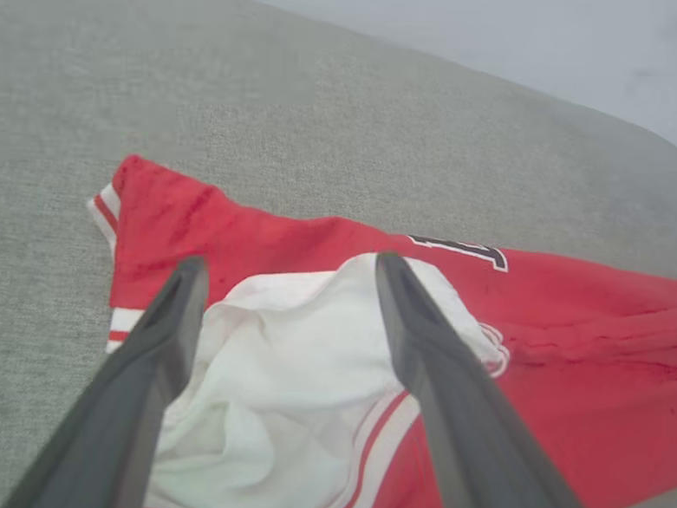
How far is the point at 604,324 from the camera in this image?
27.1cm

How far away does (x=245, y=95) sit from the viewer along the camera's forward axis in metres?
0.283

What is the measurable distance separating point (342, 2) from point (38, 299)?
57.2 cm

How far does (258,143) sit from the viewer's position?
25.9cm

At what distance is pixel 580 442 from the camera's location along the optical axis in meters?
0.236

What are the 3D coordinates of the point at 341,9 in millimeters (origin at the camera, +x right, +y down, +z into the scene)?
(5, -347, 587)

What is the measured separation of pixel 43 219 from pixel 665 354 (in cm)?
37.3

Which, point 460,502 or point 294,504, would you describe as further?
point 294,504

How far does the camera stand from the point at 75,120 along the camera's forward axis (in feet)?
0.716

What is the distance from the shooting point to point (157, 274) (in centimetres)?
17.2

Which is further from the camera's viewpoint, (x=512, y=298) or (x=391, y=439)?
(x=512, y=298)

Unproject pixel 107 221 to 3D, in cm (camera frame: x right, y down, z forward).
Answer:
(-10.7, -1.5, 19.0)

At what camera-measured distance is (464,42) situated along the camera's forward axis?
2.168 ft

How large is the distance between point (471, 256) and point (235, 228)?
5.44 inches

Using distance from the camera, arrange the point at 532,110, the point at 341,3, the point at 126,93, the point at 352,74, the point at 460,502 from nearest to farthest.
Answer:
the point at 460,502
the point at 126,93
the point at 352,74
the point at 532,110
the point at 341,3

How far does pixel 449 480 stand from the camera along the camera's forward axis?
0.221 ft

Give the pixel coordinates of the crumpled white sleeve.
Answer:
(280, 371)

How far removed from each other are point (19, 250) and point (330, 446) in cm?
15.0
